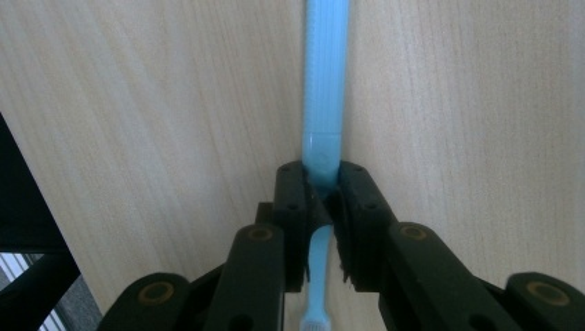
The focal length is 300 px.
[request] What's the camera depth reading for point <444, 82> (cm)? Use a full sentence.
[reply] From the lens, point <444, 82> is about 10.0 cm away.
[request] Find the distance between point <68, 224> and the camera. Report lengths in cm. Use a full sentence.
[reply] Measured from the camera, point <68, 224> is 12.2 cm away.
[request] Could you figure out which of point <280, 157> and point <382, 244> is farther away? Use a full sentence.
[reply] Seen from the camera, of point <280, 157> and point <382, 244> the further one is point <280, 157>.
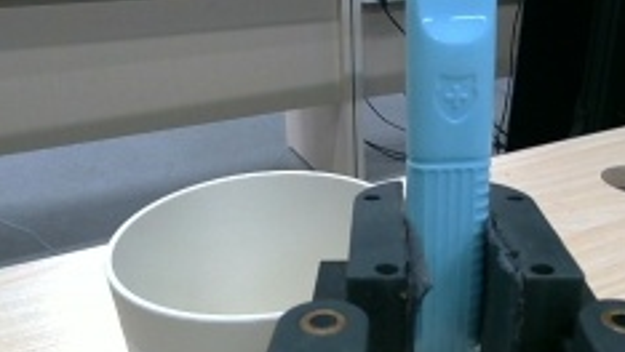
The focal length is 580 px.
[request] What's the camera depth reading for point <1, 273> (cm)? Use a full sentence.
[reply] From the lens, point <1, 273> is about 33.3 cm away.
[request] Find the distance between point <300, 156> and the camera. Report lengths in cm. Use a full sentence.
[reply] Measured from the camera, point <300, 156> is 222.2 cm away.
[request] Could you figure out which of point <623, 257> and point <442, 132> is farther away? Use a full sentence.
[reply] Seen from the camera, of point <623, 257> and point <442, 132> the further one is point <623, 257>.
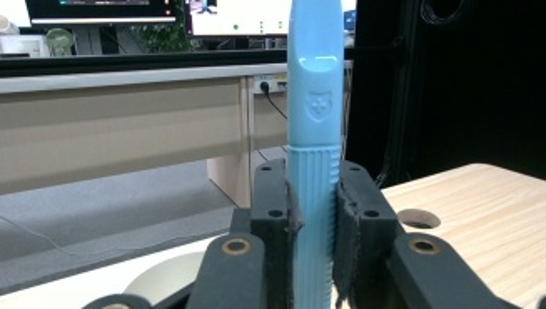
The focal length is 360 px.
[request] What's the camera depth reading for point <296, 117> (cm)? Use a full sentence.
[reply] From the lens, point <296, 117> is about 8.8 cm away.
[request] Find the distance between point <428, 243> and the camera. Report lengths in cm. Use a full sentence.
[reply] Measured from the camera, point <428, 243> is 7.2 cm away.
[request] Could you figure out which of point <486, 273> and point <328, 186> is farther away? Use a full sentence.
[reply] Seen from the camera, of point <486, 273> and point <328, 186> the further one is point <486, 273>.
